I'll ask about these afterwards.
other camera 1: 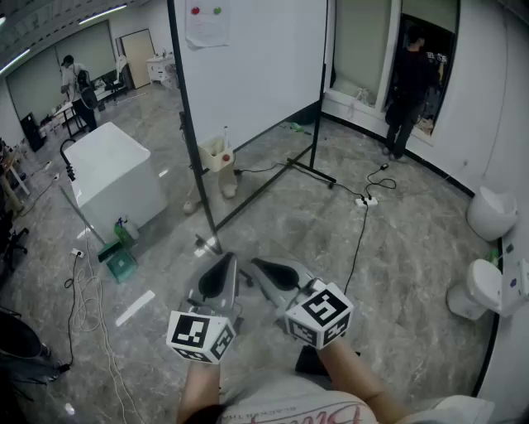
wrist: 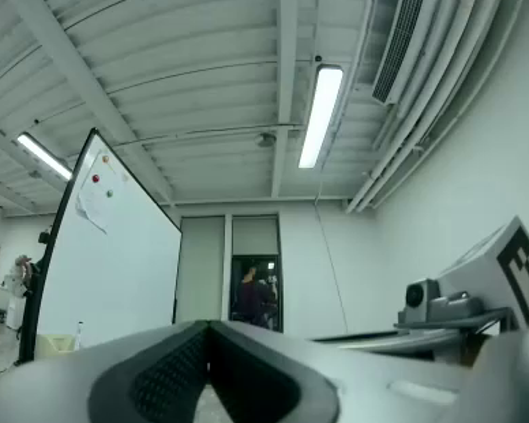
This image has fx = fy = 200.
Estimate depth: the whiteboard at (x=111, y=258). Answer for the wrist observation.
53 cm.

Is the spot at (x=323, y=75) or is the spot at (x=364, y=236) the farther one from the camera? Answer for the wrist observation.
The spot at (x=364, y=236).

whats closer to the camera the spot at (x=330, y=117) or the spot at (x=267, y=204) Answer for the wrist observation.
The spot at (x=330, y=117).

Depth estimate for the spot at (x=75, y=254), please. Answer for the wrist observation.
38 cm.

